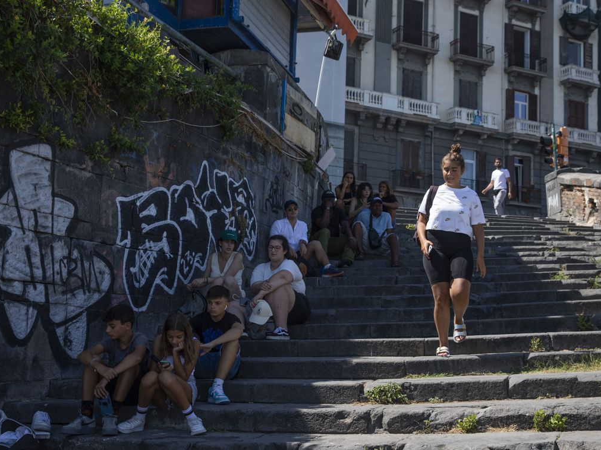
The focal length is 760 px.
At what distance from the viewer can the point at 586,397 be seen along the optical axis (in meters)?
5.71

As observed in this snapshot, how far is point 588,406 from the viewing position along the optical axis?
527 centimetres

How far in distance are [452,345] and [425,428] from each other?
1476 millimetres

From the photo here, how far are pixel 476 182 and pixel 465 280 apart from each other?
25214mm

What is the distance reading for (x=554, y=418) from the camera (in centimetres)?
521

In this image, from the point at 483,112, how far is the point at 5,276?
27625 mm

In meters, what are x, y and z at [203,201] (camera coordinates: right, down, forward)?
(-1.10, -0.27, 8.66)

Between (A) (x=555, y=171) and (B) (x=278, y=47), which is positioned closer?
(B) (x=278, y=47)

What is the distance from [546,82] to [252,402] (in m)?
30.2

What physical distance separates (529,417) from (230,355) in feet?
8.27

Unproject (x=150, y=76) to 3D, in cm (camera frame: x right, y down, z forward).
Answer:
(-143, -142, 728)

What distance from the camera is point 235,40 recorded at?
39.7ft

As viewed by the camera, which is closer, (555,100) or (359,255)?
(359,255)

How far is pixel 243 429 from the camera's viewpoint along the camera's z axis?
592cm

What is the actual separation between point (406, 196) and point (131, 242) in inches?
902

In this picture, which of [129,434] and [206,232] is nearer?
[129,434]

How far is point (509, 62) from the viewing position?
106 feet

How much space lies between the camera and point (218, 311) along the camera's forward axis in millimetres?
6662

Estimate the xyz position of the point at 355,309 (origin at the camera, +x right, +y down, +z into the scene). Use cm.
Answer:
(61, 94, 838)

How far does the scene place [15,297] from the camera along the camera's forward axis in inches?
240

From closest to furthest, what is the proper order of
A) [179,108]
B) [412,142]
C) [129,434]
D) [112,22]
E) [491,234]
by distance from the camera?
[129,434], [112,22], [179,108], [491,234], [412,142]

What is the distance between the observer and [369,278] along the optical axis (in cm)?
990

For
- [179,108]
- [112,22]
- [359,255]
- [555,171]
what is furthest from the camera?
[555,171]
